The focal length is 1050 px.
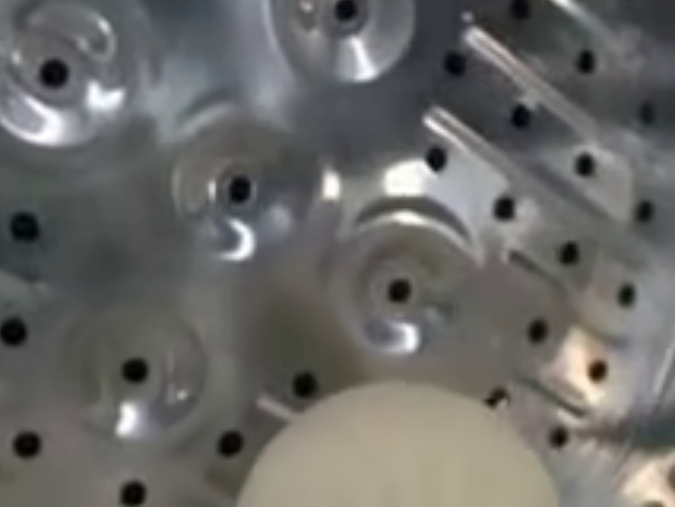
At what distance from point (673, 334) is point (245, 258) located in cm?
13.1

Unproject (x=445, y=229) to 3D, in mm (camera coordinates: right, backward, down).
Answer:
(29, -279, -6)

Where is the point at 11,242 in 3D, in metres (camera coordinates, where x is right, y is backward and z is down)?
(-0.075, -0.244, -0.002)

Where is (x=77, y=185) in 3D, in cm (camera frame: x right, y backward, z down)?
(-6.1, -24.8, -1.5)

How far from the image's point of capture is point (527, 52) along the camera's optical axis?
284 millimetres

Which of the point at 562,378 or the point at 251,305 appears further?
the point at 562,378

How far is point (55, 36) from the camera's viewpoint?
0.24 m

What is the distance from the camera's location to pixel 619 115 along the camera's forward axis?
295 mm

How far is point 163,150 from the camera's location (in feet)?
0.83

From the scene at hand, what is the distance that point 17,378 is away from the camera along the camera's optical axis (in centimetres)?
24.8

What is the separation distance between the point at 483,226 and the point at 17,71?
4.86 inches

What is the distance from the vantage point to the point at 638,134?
0.975 feet

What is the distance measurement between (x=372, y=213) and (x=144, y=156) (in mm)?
60

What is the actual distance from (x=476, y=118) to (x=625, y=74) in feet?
0.16

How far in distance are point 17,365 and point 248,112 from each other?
0.269 feet

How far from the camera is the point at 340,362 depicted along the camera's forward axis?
0.27 metres

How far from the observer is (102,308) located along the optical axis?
25.3 cm

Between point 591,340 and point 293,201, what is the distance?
9.8 centimetres

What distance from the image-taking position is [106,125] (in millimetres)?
248
